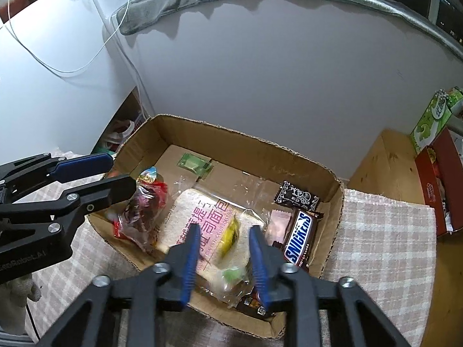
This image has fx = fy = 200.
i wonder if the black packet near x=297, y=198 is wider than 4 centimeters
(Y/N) N
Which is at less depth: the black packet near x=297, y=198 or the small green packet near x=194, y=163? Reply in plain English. Of the black packet near x=297, y=198 and the small green packet near x=194, y=163, the lower depth value goes to the black packet.
